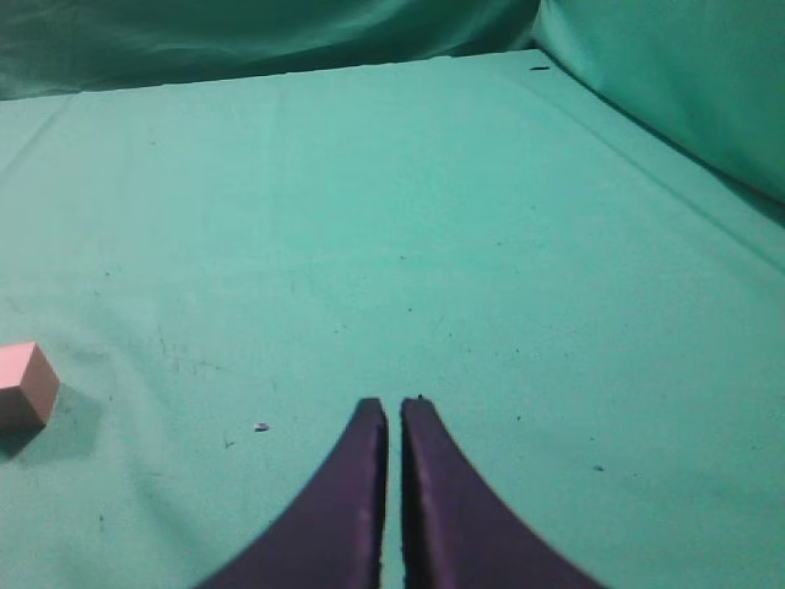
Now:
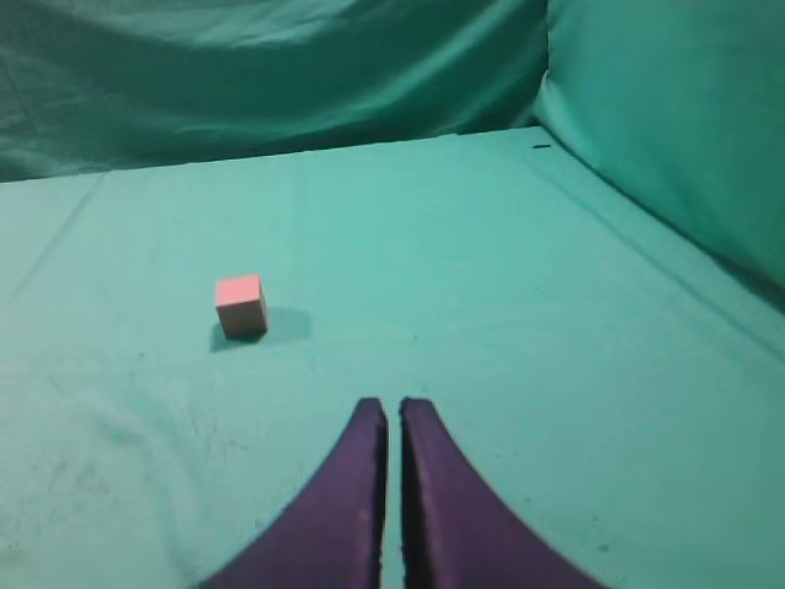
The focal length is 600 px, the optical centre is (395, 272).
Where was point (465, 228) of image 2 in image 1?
[457, 150]
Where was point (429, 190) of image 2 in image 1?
[420, 112]
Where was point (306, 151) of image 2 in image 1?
[289, 74]
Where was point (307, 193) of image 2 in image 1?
[289, 115]
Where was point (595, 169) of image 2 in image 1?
[596, 91]
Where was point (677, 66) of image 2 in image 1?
out of view
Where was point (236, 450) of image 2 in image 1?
[206, 370]
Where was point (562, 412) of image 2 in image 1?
[556, 331]
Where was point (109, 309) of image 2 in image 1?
[74, 230]
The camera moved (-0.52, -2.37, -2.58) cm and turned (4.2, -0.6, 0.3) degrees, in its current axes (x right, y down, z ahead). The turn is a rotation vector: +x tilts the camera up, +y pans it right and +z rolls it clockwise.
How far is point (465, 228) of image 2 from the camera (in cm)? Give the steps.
Match in image 1: (457, 150)
Lens distortion: small
Without the rotation = (457, 150) rotated by (-4.2, 0.6, -0.3) degrees = (462, 195)
Disparity in y = 195 − 228 = -33 px
Pixels from centre = 195 − 272 = -77 px
Depth = (focal length × move down − pixels from centre × move ahead) / disparity = (600 × (-2.37) − (-77) × (-2.58)) / (-33) = (-1422 − 198.66) / (-33) = -1620.66 / (-33) = 49.1 cm
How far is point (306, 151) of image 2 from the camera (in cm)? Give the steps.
Match in image 1: (289, 74)
Lens distortion: small
Without the rotation = (289, 74) rotated by (-4.2, 0.6, -0.3) degrees = (297, 123)
Disparity in y = 123 − 151 = -28 px
Pixels from centre = 123 − 272 = -149 px
Depth = (focal length × move down − pixels from centre × move ahead) / disparity = (600 × (-2.37) − (-149) × (-2.58)) / (-28) = (-1422 − 384.42) / (-28) = -1806.42 / (-28) = 64.5 cm
